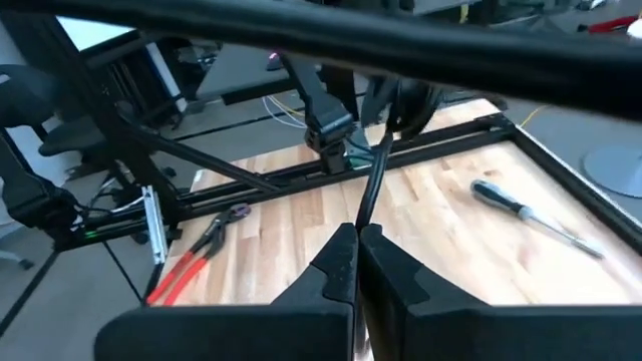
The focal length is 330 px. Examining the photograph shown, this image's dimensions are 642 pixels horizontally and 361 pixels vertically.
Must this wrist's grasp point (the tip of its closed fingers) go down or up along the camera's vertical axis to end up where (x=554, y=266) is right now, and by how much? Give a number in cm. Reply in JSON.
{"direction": "down", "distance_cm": 9.7}

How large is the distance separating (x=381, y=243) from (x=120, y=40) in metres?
2.858

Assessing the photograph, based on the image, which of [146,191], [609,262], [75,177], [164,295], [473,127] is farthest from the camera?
[75,177]

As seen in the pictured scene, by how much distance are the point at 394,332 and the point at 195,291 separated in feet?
1.812

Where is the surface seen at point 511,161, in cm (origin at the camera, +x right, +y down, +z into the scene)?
(34.9, -3.7, 61.3)

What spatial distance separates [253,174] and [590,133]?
6.454ft

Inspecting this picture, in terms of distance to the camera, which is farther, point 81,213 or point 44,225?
point 81,213

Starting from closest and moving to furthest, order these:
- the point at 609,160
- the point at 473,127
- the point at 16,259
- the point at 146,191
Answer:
the point at 146,191 < the point at 473,127 < the point at 609,160 < the point at 16,259

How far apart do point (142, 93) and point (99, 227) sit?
225.1cm

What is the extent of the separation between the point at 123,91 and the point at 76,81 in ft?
7.470

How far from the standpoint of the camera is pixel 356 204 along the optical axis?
2.031 feet

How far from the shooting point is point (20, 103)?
1.567 m

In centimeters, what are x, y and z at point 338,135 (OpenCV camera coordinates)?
(2.2, -8.7, 62.7)

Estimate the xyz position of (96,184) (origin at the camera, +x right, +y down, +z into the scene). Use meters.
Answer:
(-1.750, 0.021, 2.438)

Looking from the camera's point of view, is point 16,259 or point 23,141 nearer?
point 16,259

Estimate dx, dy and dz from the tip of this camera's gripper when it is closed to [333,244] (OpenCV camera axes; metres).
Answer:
(-0.009, -0.001, -0.021)

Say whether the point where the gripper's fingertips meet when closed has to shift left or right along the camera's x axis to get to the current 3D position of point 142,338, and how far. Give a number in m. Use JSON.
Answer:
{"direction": "left", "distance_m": 0.031}

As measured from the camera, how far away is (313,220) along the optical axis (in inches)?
24.02

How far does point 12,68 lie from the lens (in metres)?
1.611

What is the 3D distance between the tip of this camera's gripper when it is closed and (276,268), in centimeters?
46.0

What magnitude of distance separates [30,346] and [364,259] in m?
2.075

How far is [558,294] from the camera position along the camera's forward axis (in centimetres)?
40.8

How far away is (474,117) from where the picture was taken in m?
0.735

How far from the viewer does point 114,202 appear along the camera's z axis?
2057 mm

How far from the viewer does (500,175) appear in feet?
1.942

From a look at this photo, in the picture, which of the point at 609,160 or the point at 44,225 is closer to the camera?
the point at 44,225

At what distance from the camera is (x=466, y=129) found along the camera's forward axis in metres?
0.699
